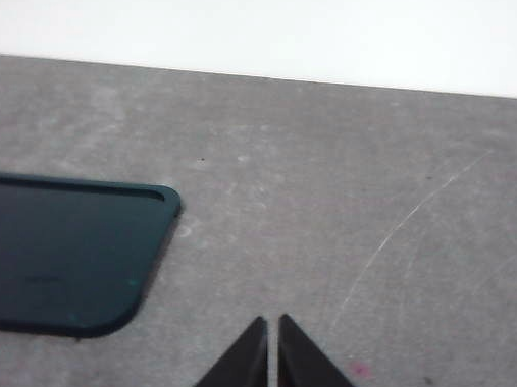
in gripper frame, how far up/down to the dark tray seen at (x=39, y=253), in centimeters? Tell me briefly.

You'd move 6.3 cm down.

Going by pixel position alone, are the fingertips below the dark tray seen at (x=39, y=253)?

Yes.

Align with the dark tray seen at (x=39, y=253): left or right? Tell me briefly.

Left, that's it.

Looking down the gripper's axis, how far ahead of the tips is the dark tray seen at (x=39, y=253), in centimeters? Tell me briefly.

Around 18.2 cm forward.

